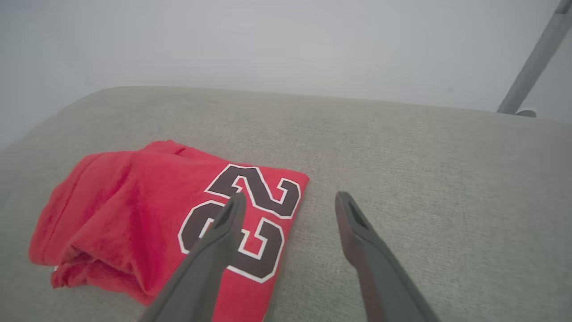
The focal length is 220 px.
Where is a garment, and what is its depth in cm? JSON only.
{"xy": [136, 201], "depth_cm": 18.5}
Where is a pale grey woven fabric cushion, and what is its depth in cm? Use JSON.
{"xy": [456, 175], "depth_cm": 22.8}
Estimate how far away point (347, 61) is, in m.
0.484
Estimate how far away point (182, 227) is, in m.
0.173
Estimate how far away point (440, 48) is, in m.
0.417
